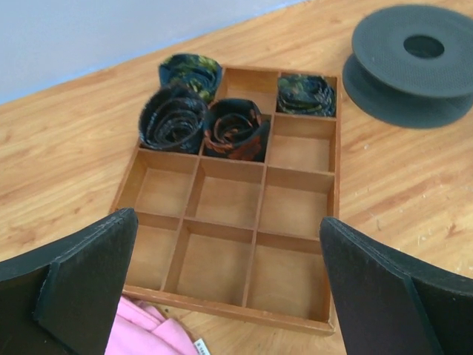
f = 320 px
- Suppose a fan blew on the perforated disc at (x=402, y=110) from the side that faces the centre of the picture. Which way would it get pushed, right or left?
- Right
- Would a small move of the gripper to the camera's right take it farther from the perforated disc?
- No
